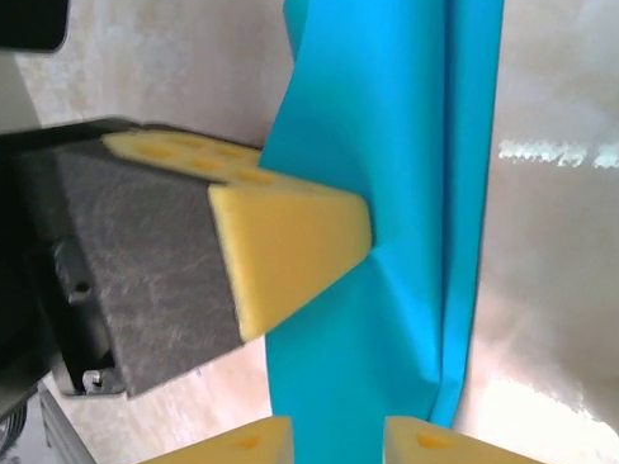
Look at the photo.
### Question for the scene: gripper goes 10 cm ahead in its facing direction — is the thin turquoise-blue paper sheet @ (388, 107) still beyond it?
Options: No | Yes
No

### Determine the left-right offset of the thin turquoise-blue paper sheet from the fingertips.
Right by 1.1 cm.

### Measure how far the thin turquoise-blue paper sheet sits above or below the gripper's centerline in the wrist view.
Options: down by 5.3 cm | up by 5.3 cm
up by 5.3 cm

